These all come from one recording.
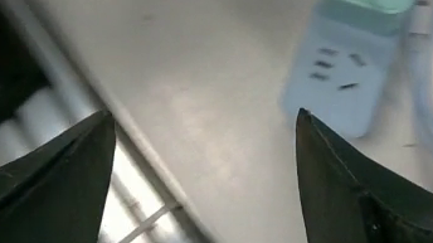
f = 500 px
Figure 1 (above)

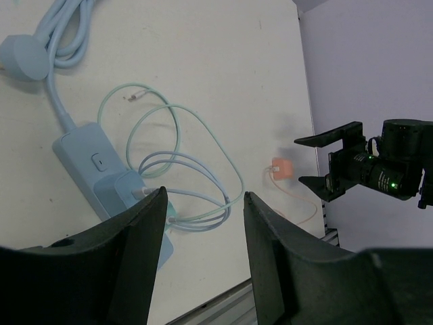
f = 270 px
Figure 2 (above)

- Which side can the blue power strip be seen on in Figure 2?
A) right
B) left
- B)
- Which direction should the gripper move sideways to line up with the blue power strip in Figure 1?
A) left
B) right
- B)
